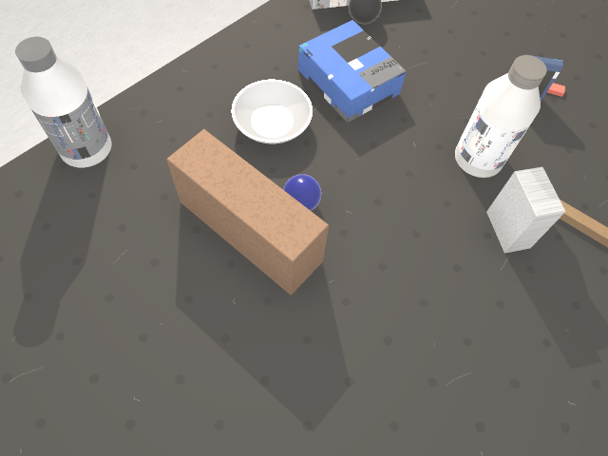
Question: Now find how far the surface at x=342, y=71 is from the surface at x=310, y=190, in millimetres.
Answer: 163 millimeters

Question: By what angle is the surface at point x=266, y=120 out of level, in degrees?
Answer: 0 deg

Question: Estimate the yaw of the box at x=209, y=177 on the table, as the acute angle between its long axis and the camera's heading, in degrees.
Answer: 53 deg

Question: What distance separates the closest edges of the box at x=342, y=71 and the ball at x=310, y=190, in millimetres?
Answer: 103 millimeters

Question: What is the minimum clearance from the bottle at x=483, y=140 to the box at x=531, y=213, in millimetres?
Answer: 42 millimeters

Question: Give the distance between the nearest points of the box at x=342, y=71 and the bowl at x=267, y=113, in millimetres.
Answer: 28 millimeters

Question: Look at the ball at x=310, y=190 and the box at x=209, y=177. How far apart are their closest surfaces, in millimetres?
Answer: 17 millimeters

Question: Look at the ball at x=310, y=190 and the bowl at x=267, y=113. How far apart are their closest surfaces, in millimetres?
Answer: 47 millimeters

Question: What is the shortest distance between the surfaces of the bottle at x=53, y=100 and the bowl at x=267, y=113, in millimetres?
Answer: 136 millimeters

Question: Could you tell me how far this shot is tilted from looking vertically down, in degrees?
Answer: 28 deg

